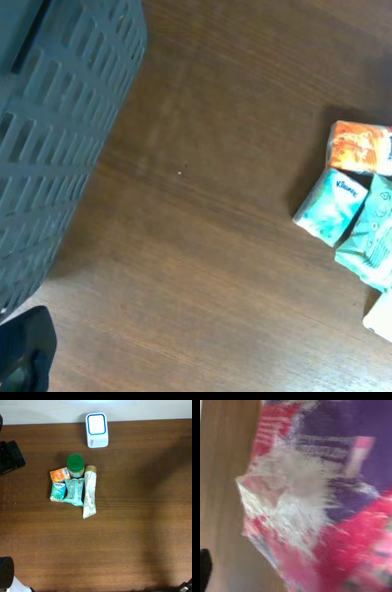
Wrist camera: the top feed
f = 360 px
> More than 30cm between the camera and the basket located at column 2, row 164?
Nope.
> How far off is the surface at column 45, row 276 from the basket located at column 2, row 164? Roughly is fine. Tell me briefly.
26cm
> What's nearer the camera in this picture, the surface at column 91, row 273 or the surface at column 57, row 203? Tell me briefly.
I'd say the surface at column 57, row 203.
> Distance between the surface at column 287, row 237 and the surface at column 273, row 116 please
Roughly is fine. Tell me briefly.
About 14cm, straight-line.
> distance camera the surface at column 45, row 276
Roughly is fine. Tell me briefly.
43cm or so.
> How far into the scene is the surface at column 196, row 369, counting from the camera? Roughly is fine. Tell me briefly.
Roughly 43cm from the viewpoint.
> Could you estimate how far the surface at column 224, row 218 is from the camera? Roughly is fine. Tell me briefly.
It's roughly 42cm from the lens.
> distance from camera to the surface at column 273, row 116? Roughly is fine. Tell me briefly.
Looks like 41cm.
